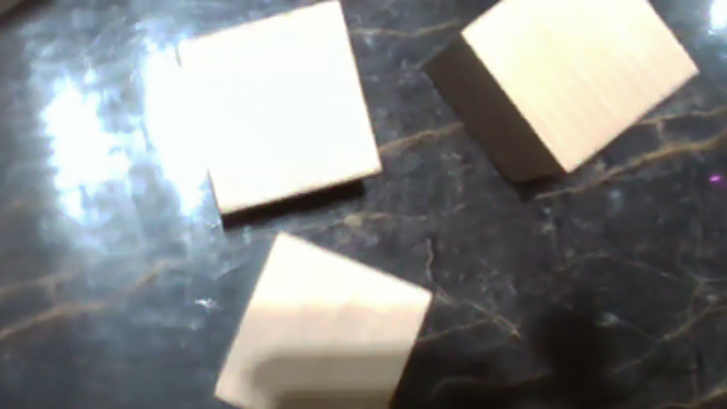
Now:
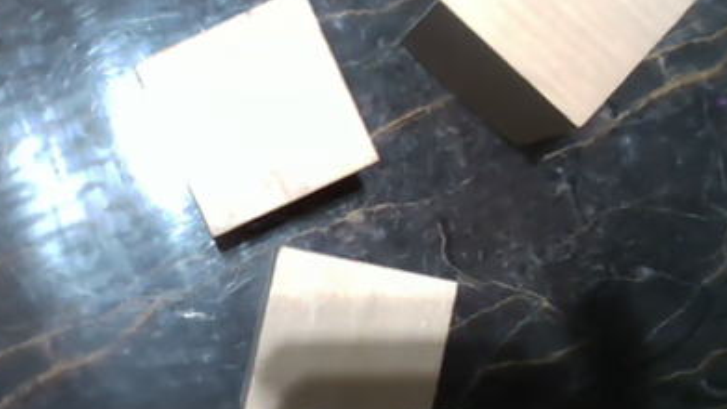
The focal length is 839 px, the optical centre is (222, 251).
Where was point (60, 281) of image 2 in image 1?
[74, 231]
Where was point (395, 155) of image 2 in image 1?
[399, 170]
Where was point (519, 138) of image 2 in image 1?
[514, 174]
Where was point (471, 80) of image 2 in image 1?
[480, 113]
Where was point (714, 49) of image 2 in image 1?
[710, 124]
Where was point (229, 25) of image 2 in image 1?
[267, 23]
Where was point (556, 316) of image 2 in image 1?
[522, 345]
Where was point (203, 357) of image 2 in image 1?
[191, 325]
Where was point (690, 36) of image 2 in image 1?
[690, 108]
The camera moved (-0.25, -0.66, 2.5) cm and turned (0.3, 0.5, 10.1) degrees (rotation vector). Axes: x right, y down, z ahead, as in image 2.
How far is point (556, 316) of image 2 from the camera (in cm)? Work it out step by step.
Same point in image 1: (522, 345)
Lens distortion: small
With the camera's turn undone = (522, 345) rotated by (-0.3, -0.5, -10.1) degrees = (526, 296)
Parallax in x = 526 - 556 = -30 px
Pixels from centre = 526 - 222 = 304 px
Depth = (focal length · move right - pixels from centre · move ahead) / parallax = (839 · (-0.25) - 304 · 2.5) / (-30) = (-209.75 - 760) / (-30) = -969.75 / (-30) = 32.3 cm
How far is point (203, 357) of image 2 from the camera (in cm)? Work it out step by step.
Same point in image 1: (191, 325)
Lens distortion: small
With the camera's turn undone = (191, 325) rotated by (-0.3, -0.5, -10.1) degrees = (198, 334)
Parallax in y = 334 - 357 = -23 px
Pixels from centre = 334 - 251 = 83 px
Depth = (focal length · move down - pixels from centre · move ahead) / parallax = (839 · (-0.66) - 83 · 2.5) / (-23) = (-553.74 - 207.5) / (-23) = -761.24 / (-23) = 33.1 cm
